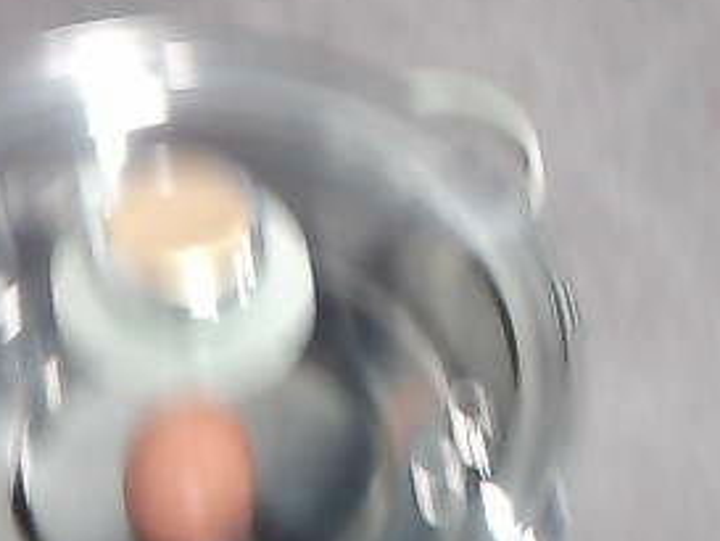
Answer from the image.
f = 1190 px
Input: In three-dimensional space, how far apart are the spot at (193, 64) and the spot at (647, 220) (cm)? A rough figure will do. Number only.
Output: 26
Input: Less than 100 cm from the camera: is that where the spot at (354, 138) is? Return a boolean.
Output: true
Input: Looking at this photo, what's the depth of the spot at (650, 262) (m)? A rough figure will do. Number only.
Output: 0.58
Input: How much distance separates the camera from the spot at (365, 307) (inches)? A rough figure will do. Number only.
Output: 19
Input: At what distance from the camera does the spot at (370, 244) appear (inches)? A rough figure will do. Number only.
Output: 18
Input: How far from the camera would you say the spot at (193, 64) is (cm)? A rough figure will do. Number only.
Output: 42
